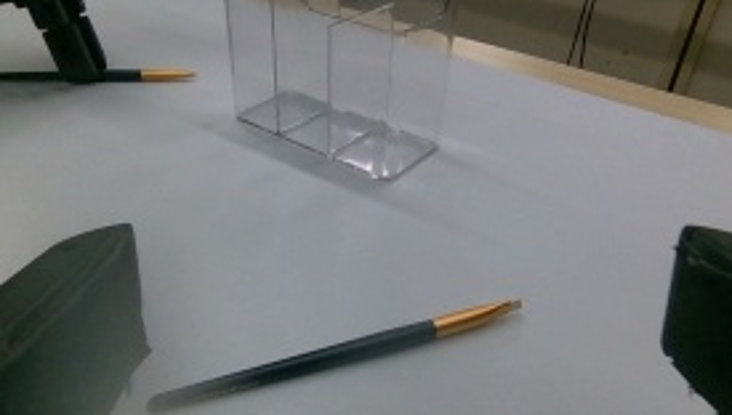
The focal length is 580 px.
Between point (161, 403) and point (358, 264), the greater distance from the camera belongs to point (358, 264).
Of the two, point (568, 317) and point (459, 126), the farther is point (459, 126).
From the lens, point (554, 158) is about 0.352 m away.
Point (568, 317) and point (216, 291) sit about 0.149 m from each other.
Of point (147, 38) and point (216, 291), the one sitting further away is point (147, 38).
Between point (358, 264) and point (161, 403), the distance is 0.104 m.
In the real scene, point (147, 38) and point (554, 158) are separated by 0.362 m, point to point.
